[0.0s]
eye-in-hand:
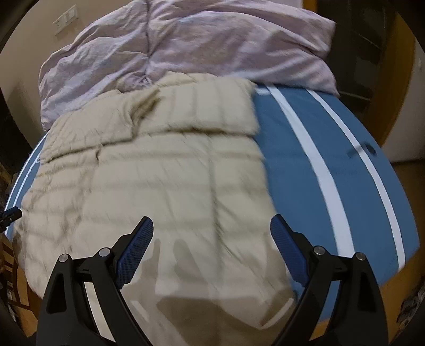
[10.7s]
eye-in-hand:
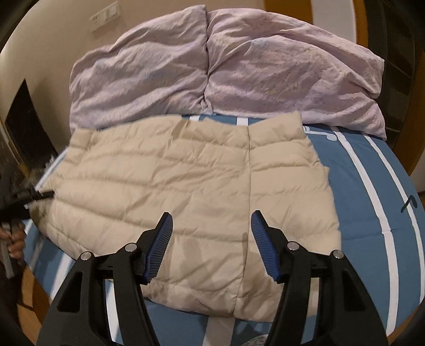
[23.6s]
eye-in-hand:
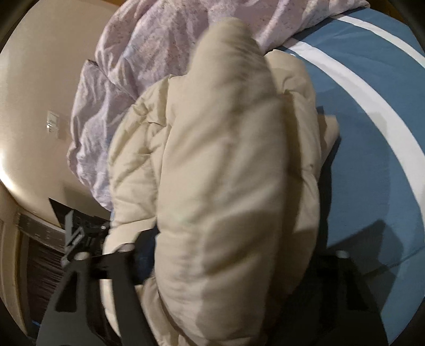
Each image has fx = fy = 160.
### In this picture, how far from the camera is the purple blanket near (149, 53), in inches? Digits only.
9

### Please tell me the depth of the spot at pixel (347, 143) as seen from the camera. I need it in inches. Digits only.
4

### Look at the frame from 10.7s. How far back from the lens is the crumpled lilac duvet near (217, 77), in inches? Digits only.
16

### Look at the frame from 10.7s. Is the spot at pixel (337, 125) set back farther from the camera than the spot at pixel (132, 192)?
Yes

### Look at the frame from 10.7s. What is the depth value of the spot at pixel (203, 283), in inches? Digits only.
5

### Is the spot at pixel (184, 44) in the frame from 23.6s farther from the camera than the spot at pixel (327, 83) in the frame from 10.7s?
No

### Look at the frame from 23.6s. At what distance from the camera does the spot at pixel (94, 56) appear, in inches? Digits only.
12

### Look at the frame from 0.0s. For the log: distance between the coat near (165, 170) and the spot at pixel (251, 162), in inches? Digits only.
4

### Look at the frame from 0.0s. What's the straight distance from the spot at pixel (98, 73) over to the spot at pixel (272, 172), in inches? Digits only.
24

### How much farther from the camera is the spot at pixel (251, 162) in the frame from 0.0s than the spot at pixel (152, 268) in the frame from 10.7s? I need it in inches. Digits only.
5

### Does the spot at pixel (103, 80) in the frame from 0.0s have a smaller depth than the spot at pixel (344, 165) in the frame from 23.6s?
No

